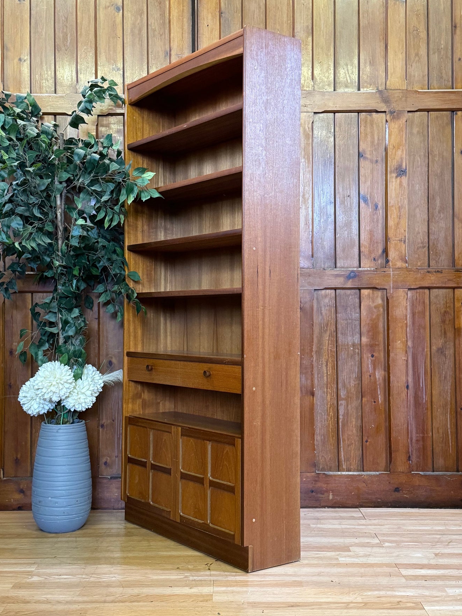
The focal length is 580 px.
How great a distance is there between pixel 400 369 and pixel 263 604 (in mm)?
1753

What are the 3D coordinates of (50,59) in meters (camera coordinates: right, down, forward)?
(-1.13, -1.56, 3.58)

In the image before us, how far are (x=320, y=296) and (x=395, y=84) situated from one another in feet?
4.61

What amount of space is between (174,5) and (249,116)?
1.44m

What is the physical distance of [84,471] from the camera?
318 centimetres

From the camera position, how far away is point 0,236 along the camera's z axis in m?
2.99

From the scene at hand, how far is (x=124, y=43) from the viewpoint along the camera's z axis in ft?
11.8

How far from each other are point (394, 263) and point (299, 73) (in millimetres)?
1341

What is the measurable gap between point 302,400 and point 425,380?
0.77m

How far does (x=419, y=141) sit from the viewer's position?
359cm

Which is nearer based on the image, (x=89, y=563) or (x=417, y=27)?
(x=89, y=563)

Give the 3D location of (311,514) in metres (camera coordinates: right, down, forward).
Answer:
(0.47, 1.22, 3.43)

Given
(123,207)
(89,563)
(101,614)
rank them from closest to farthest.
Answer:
(101,614), (89,563), (123,207)

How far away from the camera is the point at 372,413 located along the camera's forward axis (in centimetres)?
358

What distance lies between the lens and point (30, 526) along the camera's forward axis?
3.24 m

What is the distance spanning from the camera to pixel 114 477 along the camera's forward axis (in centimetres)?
358

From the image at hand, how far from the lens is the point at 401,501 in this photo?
11.7 feet

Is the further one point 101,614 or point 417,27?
point 417,27

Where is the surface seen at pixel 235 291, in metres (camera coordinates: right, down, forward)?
(0.02, -0.08, 2.72)

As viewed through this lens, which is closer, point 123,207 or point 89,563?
point 89,563

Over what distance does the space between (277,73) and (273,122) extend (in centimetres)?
24

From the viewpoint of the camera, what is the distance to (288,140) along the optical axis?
2.78m

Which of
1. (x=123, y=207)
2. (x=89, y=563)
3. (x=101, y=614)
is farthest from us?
(x=123, y=207)
